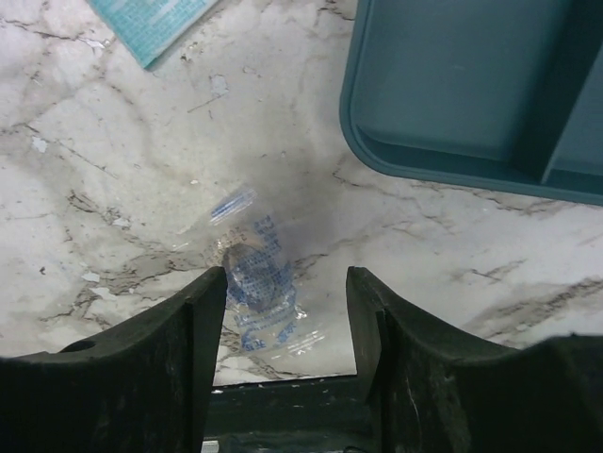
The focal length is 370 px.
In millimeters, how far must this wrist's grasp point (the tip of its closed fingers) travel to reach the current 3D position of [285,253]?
28

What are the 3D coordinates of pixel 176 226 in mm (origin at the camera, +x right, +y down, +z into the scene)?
(-59, -1, 172)

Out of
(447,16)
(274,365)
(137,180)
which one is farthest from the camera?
(274,365)

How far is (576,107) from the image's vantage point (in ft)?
0.403

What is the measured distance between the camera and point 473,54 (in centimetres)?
13.6

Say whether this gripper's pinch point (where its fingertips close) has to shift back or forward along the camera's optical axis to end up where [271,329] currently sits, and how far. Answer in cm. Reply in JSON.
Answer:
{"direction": "forward", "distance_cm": 2.0}

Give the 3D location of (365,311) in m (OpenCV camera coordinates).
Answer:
(0.018, 0.025, 0.110)

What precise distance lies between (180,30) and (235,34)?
0.019 m

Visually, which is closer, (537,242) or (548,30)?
(548,30)

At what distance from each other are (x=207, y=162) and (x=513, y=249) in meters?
0.146

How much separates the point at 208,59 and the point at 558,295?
7.78 inches

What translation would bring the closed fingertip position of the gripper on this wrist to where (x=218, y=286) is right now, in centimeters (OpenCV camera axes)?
(-2.4, 0.3, -1.6)

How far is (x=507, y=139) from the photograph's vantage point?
0.148m

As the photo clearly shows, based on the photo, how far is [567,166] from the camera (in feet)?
0.504

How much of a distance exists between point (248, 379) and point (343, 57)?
177 mm

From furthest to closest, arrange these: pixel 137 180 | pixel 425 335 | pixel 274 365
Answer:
pixel 274 365 → pixel 137 180 → pixel 425 335

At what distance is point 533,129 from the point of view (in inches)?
5.52

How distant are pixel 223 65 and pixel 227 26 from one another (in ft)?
0.044

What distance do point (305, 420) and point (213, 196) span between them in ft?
0.510

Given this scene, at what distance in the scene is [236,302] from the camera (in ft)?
0.545

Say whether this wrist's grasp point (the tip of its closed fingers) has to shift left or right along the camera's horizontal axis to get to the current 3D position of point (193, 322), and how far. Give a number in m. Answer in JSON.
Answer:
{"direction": "left", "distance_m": 0.023}

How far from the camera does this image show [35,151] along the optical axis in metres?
0.157

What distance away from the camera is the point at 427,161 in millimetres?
137

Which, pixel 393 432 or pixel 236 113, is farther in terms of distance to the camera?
pixel 236 113

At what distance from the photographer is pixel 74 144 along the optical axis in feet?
0.511

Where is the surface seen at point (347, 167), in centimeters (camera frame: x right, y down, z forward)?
(1.9, -2.6, 15.8)
